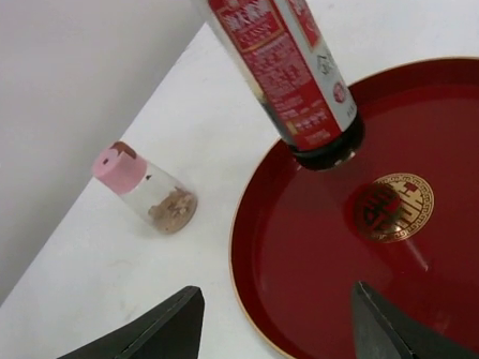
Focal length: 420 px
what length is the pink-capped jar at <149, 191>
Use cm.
It measures roughly 11.7 cm.

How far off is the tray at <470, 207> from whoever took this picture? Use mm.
320 mm, roughly.

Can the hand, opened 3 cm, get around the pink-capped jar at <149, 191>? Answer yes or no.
No.

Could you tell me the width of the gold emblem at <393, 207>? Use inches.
The gold emblem at <393, 207>: about 2.6 in.

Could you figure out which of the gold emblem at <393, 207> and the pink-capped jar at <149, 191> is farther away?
Probably the pink-capped jar.

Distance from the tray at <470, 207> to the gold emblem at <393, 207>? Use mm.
It comes to 61 mm.

